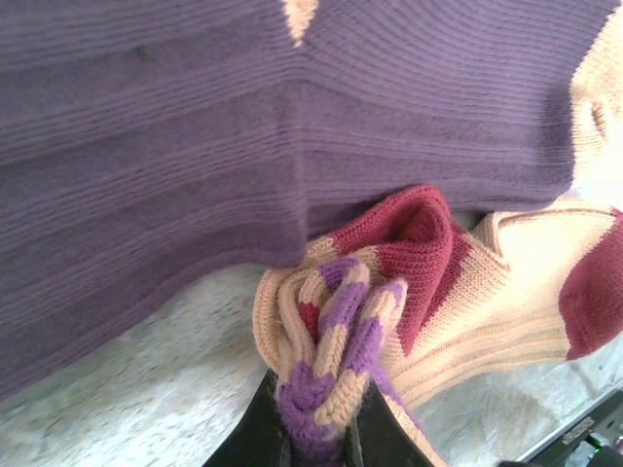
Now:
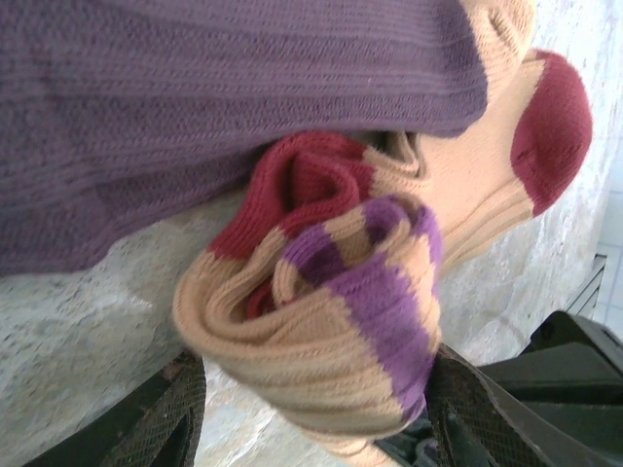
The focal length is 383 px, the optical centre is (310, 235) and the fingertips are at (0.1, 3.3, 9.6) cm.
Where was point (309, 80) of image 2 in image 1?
[442, 150]
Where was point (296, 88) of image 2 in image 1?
[433, 155]
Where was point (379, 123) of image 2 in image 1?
[479, 181]
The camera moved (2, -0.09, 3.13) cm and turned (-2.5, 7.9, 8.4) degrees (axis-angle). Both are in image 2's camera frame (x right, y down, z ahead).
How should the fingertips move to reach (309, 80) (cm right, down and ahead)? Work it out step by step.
Same point in image 1: (442, 150)
Lens distortion: small
Without the rotation = (442, 150) rotated by (2.5, -7.9, -8.4) degrees = (372, 121)
Disparity in x = 372 − 309 = 63 px
Pixels from centre = 372 − 310 = 62 px
Depth = (focal length × move right − pixels from centre × move ahead) ÷ disparity = (383 × 2 − 62 × 3.13) ÷ 63 = (766 − 194.06) ÷ 63 = 571.94 ÷ 63 = 9.1 cm
Right of the camera = (x − centre x) × depth ÷ focal length = (309 − 310) × 9.1 ÷ 383 = 0.0 cm
Down from the camera = (y − centre y) × depth ÷ focal length = (80 − 235) × 9.1 ÷ 383 = -3.7 cm
Offset = (right, down, depth) − fingertips = (0.0, -3.7, 9.1) − (0.1, 3.3, 9.6) = (-0.1, -7.0, -0.5) cm
Between the fingers? no
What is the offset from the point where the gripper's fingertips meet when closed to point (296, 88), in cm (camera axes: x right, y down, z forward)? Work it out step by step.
Same point in image 1: (433, 155)
Lens distortion: small
Without the rotation = (433, 155) rotated by (2.5, -7.9, -8.4) degrees = (364, 127)
Disparity in x = 364 − 296 = 68 px
Pixels from centre = 364 − 310 = 54 px
Depth = (focal length × move right − pixels from centre × move ahead) ÷ disparity = (383 × 2 − 54 × 3.13) ÷ 68 = (766 − 169.02) ÷ 68 = 596.98 ÷ 68 = 8.8 cm
Right of the camera = (x − centre x) × depth ÷ focal length = (296 − 310) × 8.8 ÷ 383 = -0.3 cm
Down from the camera = (y − centre y) × depth ÷ focal length = (88 − 235) × 8.8 ÷ 383 = -3.4 cm
Offset = (right, down, depth) − fingertips = (-0.3, -3.4, 8.8) − (0.1, 3.3, 9.6) = (-0.4, -6.7, -0.8) cm
Between the fingers? no
